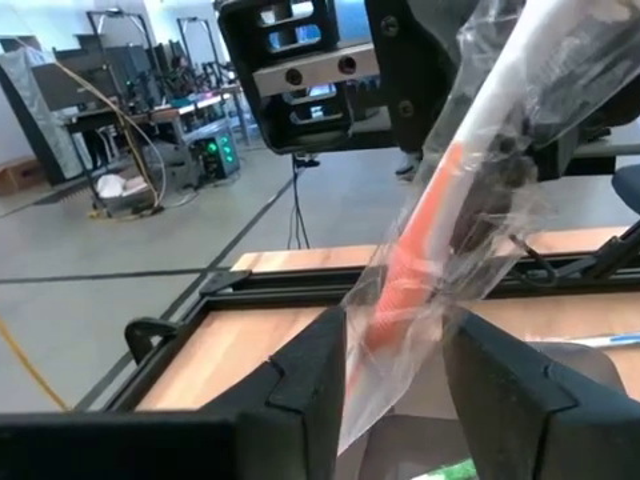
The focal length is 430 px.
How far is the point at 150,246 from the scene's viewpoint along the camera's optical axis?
3.412 metres

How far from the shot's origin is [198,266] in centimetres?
290.9

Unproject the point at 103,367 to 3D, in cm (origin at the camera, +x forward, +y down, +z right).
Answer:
(205.2, 58.8, -99.5)

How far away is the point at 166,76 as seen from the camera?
191.89 inches

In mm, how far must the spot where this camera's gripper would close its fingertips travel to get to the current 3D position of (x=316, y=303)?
472

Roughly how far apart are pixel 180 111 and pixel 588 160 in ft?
14.639

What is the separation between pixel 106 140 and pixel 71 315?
9.206 ft

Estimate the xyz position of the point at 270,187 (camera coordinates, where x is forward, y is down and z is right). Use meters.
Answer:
(4.272, -0.514, -0.478)

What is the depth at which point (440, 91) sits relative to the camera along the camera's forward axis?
0.129 m

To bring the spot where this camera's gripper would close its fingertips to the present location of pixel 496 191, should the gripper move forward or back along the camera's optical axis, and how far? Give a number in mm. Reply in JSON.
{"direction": "back", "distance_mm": 35}

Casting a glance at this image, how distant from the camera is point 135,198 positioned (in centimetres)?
443.7

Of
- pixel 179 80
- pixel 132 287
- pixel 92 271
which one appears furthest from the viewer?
pixel 179 80

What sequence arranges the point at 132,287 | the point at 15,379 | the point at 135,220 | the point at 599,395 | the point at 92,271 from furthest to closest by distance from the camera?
the point at 135,220 > the point at 92,271 > the point at 132,287 > the point at 15,379 > the point at 599,395

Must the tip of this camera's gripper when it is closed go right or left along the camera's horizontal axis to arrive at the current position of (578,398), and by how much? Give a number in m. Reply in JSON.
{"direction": "right", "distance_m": 0.019}

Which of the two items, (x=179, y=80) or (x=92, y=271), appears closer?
(x=92, y=271)

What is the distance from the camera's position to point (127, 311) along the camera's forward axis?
2.520m

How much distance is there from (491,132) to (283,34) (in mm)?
109

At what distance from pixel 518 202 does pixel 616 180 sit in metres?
2.273

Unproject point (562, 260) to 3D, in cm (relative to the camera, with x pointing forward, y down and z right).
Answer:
(52.1, 2.6, 30.6)

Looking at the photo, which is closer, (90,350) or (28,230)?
(90,350)

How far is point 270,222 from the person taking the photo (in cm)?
343.2

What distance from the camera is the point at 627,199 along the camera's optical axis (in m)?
1.765

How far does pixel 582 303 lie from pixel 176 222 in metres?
3.721

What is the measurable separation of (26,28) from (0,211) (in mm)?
2077

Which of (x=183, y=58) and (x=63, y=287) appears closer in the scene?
(x=63, y=287)

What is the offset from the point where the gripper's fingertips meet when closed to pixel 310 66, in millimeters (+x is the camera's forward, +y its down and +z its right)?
(42, -80, -21)

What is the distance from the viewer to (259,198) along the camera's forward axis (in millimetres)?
4022
